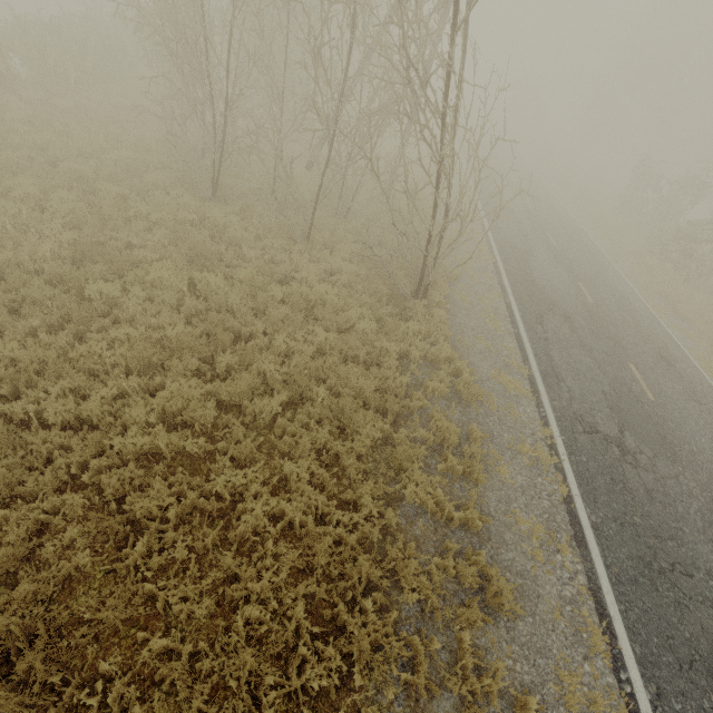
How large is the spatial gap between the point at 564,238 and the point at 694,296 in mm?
7087

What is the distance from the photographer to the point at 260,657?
14.6 feet

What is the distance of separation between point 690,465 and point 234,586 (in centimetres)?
1044

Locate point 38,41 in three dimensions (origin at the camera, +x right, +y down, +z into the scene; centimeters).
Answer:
(-1259, -1246, 1411)

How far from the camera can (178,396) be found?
616 centimetres

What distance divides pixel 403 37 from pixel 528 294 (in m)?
9.60

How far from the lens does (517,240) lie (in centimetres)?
1659

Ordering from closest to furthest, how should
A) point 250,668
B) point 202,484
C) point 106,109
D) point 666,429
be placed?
point 250,668, point 202,484, point 666,429, point 106,109

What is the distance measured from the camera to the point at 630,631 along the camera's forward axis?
5.57 m

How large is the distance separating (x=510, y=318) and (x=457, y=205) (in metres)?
4.37

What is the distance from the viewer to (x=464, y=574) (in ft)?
17.8

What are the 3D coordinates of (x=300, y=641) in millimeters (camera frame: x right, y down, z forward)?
(-737, 3730, 4672)

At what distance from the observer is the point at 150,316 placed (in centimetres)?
752

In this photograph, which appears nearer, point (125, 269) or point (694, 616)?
point (694, 616)

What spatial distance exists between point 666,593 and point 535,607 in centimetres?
260

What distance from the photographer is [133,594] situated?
14.9 ft

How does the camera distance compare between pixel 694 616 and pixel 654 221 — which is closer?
pixel 694 616

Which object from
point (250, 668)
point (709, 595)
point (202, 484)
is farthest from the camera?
point (709, 595)

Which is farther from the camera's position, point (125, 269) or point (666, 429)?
point (666, 429)

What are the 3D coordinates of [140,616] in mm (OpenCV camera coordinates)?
(-2664, 3215, 4406)

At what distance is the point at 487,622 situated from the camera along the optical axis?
512 centimetres

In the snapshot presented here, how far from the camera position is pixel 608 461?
8.01 meters
